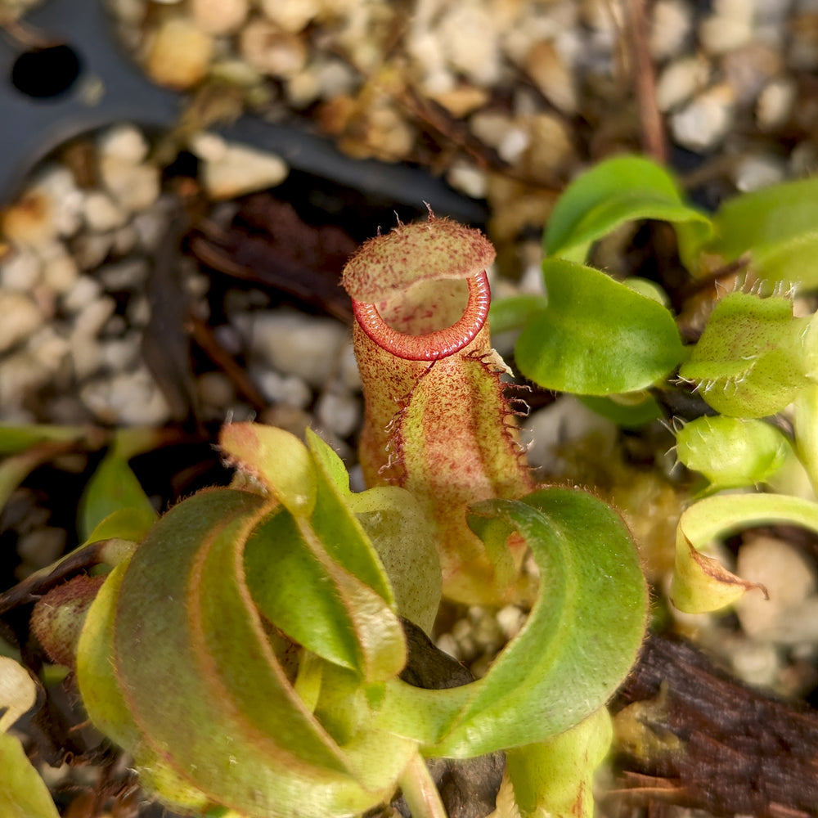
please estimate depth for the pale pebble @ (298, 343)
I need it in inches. 4.6 in
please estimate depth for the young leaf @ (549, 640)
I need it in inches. 2.9 in
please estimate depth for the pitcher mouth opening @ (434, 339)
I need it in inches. 3.3 in
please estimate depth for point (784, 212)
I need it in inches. 4.0 in
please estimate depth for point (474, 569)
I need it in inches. 3.8 in
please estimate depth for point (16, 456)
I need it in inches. 4.1 in
